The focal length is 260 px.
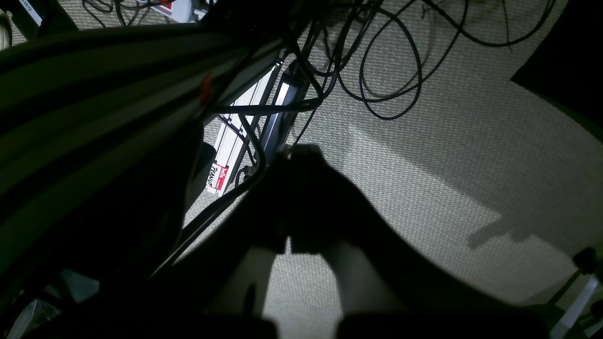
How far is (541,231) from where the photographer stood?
70.3cm

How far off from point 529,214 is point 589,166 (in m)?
0.168

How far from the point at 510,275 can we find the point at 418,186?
481mm

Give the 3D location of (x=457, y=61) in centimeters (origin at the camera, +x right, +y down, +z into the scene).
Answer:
(30.7, -21.6, 51.1)

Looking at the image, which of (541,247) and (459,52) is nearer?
(459,52)

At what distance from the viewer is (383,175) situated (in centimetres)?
65.5

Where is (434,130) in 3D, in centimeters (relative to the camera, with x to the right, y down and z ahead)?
(29.7, -8.9, 58.4)

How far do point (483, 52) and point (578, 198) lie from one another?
0.480 m

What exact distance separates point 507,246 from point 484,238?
0.081m

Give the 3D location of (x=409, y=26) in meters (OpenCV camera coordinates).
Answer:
(0.205, -0.278, 0.497)

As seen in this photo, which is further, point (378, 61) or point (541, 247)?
point (541, 247)

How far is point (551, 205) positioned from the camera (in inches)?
25.79

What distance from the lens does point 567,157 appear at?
58.6cm

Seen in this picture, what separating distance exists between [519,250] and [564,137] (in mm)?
360

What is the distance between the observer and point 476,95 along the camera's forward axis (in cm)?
53.9

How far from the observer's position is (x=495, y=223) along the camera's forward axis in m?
0.702

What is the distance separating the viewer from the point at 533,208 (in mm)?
665

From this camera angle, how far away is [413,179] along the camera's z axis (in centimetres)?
65.2

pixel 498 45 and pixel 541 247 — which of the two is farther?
pixel 541 247

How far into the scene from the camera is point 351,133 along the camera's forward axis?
605mm

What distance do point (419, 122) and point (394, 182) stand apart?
0.165 meters
